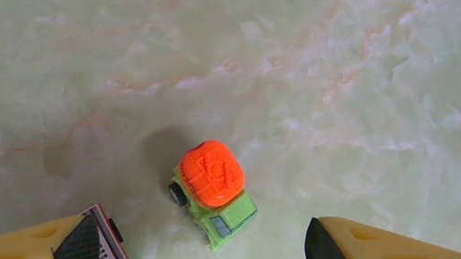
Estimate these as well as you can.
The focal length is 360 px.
true width of the orange-topped car (centimetres)	4.3
depth of the orange-topped car (centimetres)	16.1
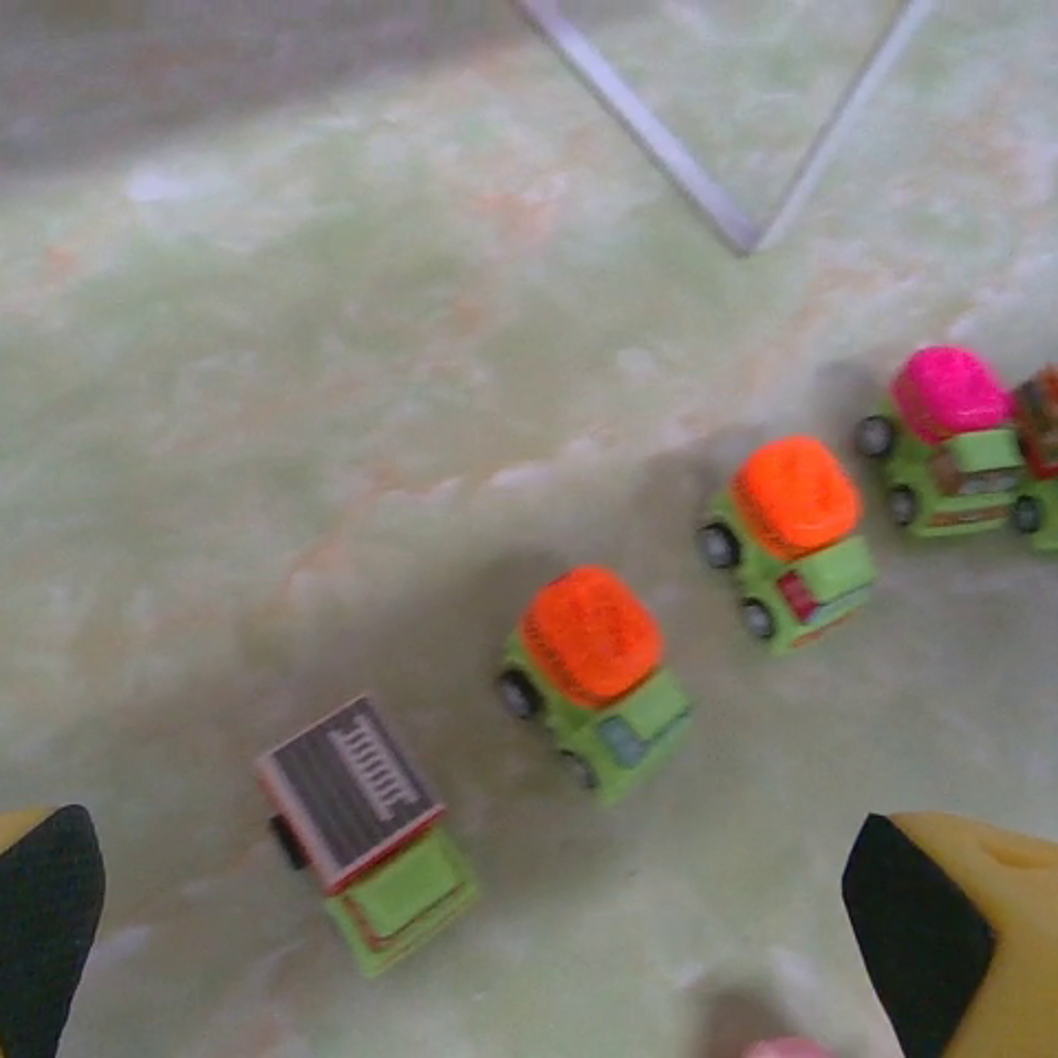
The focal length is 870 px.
depth of the orange-topped car near (783, 527) (centimetres)	21.7
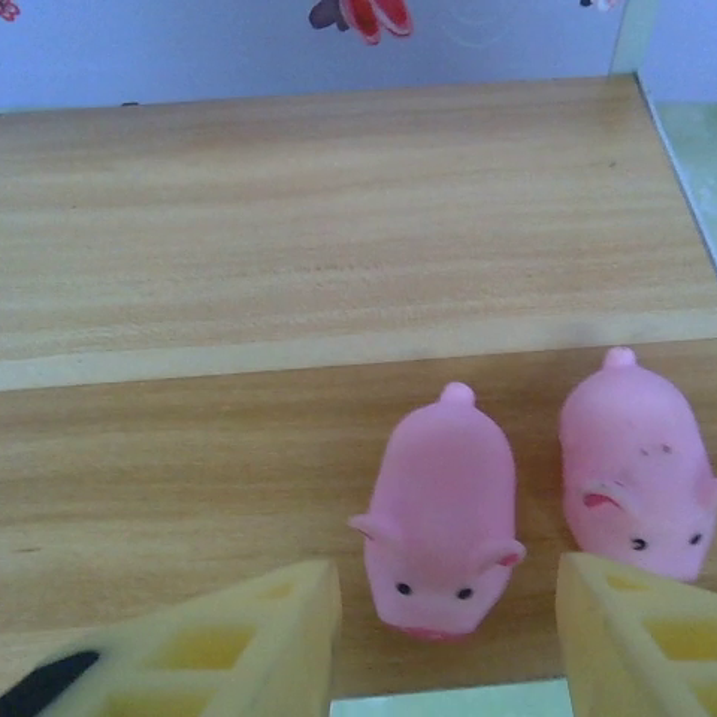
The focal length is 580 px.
depth of the pink pig near (442, 551) (centimetres)	10.6
